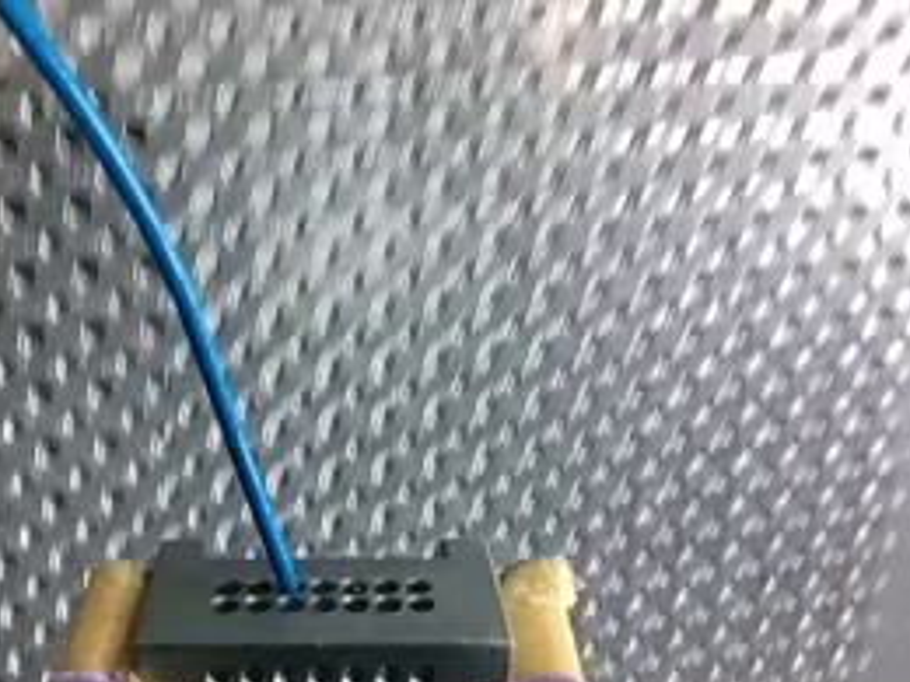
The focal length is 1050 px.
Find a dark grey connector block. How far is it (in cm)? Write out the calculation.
Location: (386, 641)
Edges: (141, 626), (505, 626)
Size in the image = 505 - 141 = 364 px
Actual size ≈ 4.1 cm
Depth = focal length × actual size / size in the image = 1050 × 4.1 / 364 = 11.8 cm
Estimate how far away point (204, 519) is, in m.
0.388
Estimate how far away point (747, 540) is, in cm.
43.7
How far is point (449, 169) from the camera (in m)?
0.355
